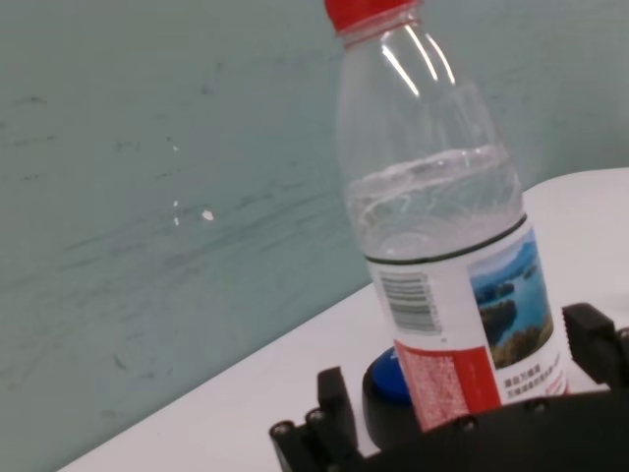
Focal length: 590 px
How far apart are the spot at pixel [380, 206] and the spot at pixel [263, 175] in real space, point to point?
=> ~12.2 inches
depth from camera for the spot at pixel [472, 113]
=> ~8.3 inches
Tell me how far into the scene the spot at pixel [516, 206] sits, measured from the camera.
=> ~8.3 inches
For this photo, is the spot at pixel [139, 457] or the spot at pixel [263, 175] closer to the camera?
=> The spot at pixel [139, 457]
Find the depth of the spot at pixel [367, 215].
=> ~8.5 inches
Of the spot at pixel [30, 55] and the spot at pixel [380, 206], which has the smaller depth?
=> The spot at pixel [380, 206]
